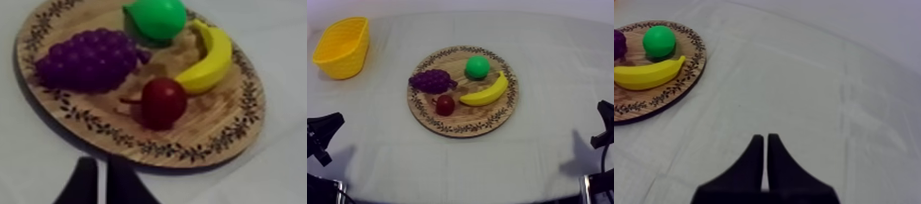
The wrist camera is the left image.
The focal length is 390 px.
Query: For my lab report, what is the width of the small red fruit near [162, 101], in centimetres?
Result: 4.9
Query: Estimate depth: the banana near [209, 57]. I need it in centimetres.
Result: 46.9
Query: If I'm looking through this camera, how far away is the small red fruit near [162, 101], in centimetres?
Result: 39.4
